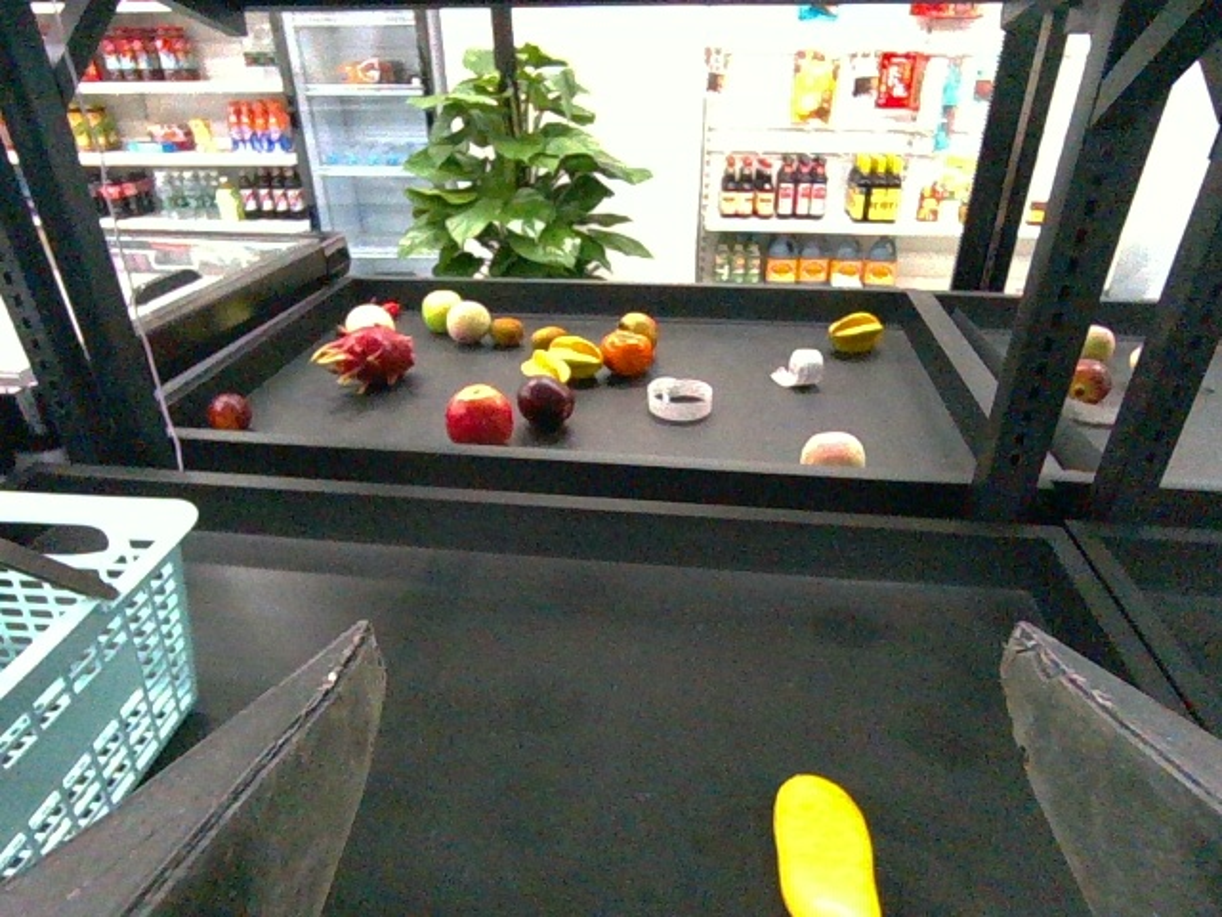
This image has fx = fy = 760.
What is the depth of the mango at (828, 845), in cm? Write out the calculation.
Real span ~ 6.5 cm
Endpoints: (776, 852), (871, 841)
Span in the image = sqrt((871 - 776)**2 + (852 - 841)**2) = 96 px
Distance from the camera = focal length * real span / span in the image = 760 * 6.5 / 96 = 51.5 cm
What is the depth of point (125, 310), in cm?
87.9
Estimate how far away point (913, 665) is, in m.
0.70
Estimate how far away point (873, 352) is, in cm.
136.6
